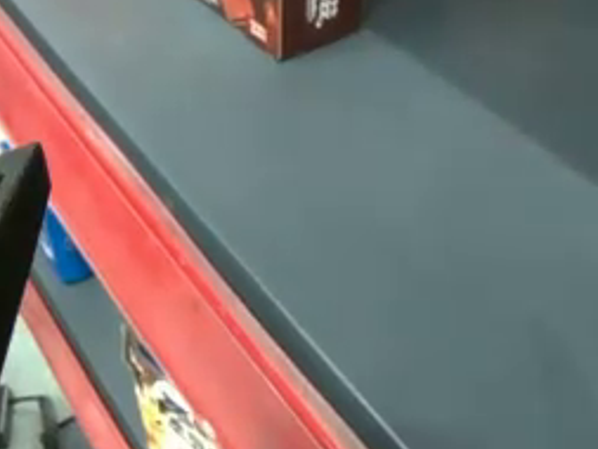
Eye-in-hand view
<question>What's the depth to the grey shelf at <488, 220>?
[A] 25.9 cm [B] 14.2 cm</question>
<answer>A</answer>
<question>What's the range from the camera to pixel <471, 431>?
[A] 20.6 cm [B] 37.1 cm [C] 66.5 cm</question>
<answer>A</answer>
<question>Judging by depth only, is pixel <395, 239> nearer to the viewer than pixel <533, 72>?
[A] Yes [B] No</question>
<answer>A</answer>
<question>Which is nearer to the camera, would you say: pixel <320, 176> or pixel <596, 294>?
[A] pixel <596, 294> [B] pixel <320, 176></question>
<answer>A</answer>
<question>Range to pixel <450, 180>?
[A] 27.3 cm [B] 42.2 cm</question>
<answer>A</answer>
